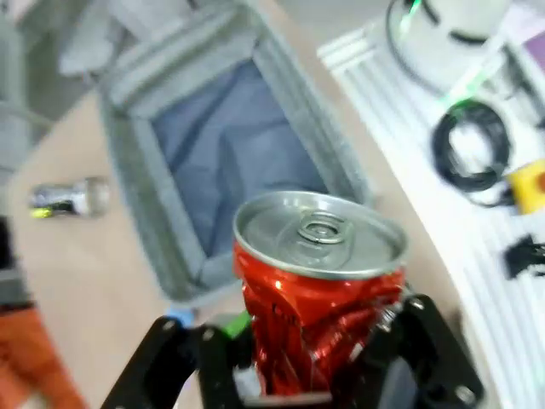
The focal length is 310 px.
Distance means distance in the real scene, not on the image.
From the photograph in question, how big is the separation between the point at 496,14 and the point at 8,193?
2.779ft

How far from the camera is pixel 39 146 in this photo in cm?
43.6

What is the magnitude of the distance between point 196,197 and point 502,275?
1.663ft

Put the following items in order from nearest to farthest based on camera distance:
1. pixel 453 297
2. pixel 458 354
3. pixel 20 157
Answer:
1. pixel 458 354
2. pixel 453 297
3. pixel 20 157

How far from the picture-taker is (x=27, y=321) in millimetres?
472

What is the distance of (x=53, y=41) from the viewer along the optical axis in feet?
5.09

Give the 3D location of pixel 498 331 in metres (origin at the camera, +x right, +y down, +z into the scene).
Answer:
(0.399, 0.215, 0.411)

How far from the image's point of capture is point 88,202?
359 millimetres

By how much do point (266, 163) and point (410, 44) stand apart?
318 mm

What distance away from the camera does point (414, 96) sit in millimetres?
466

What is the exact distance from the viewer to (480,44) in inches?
12.05

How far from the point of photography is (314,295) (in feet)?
0.32

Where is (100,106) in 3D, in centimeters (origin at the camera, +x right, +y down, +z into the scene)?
(-20.8, -12.4, 31.9)

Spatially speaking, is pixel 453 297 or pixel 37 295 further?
pixel 37 295

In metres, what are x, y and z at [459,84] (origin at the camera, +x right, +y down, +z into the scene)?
(0.302, -0.201, 0.408)

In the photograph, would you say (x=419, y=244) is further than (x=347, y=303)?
Yes

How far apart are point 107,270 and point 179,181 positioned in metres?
0.17

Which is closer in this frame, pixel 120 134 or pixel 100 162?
pixel 120 134

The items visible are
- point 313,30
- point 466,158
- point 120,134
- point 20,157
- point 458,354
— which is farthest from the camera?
point 20,157

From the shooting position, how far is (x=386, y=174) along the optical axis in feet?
1.10

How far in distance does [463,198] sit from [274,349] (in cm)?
46.6

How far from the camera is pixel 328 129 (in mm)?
277

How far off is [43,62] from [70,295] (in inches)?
81.52
